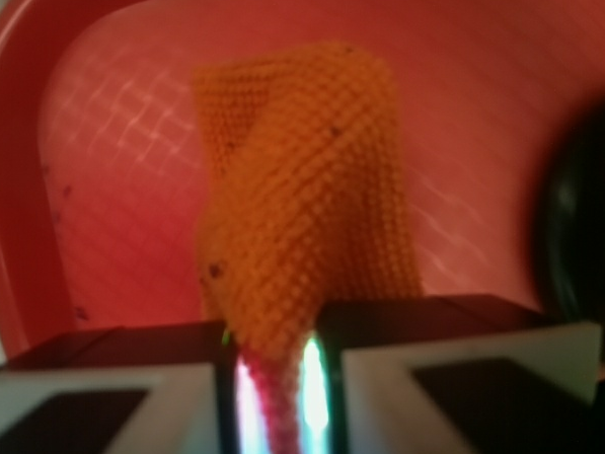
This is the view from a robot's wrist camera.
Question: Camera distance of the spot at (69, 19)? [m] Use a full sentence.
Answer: The spot at (69, 19) is at a depth of 0.087 meters.

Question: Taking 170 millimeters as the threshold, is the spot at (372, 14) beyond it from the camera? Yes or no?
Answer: no

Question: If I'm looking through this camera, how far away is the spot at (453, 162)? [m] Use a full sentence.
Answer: The depth of the spot at (453, 162) is 0.089 meters.

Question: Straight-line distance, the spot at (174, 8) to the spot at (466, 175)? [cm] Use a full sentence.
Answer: Measured in 3D, the distance from the spot at (174, 8) to the spot at (466, 175) is 9.4 centimeters.

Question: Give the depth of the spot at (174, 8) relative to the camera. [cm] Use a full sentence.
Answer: Seen from the camera, the spot at (174, 8) lies at a depth of 9.0 centimeters.

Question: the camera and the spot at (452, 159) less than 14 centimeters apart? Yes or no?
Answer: yes

